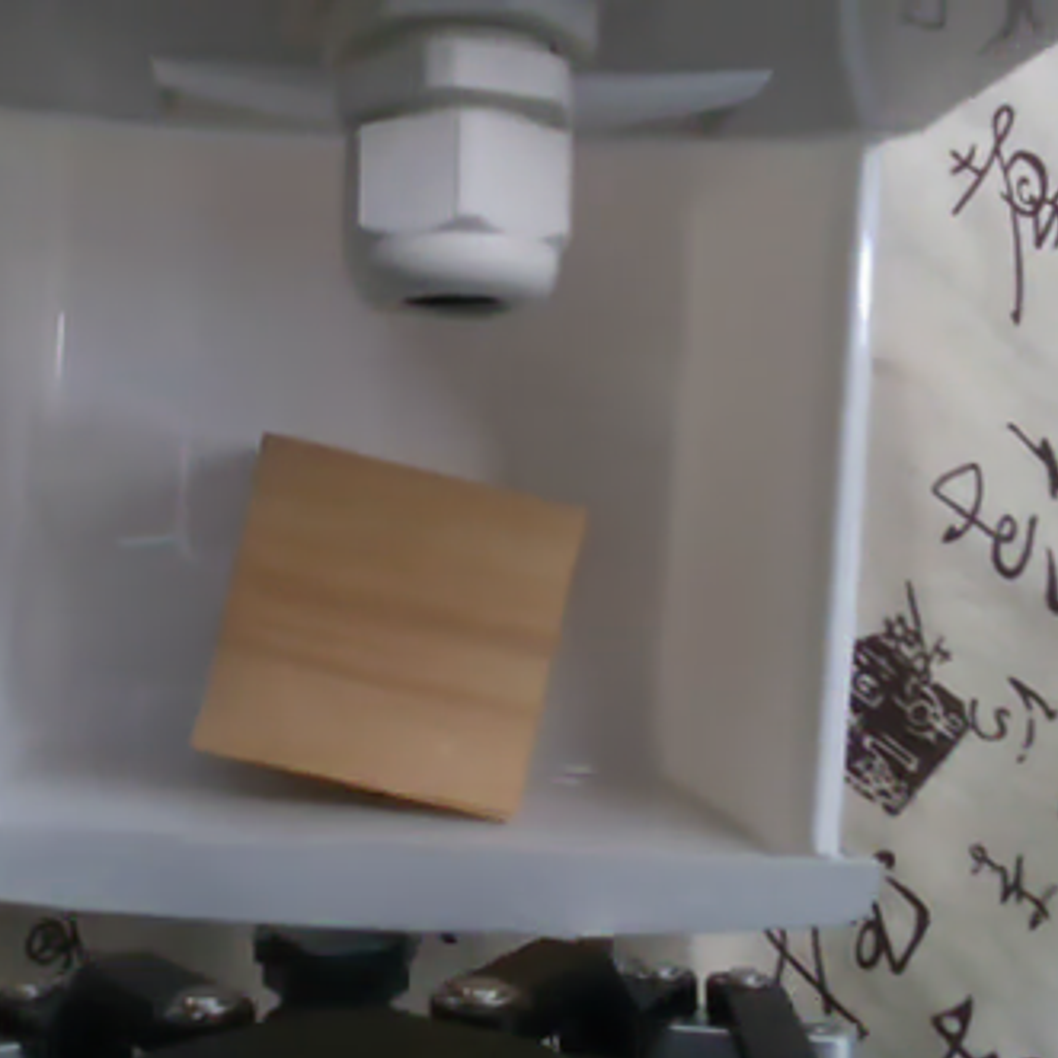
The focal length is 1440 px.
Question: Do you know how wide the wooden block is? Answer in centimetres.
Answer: 5.9

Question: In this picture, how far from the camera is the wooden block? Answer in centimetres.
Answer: 26.0

